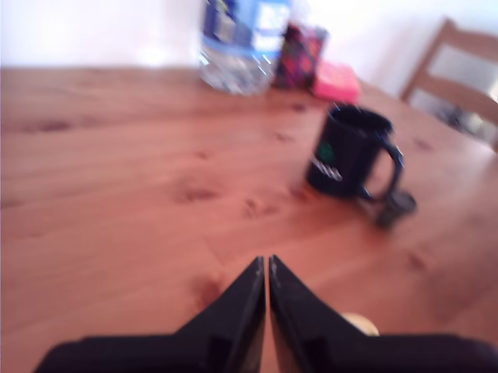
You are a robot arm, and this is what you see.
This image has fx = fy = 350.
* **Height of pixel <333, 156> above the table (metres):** 0.054
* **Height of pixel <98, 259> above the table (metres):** 0.000
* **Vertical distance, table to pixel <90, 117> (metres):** 0.000
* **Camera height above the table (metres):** 0.249
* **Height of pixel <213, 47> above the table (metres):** 0.075
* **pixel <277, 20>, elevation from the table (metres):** 0.138
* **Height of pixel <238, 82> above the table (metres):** 0.023
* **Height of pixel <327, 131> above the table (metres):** 0.076
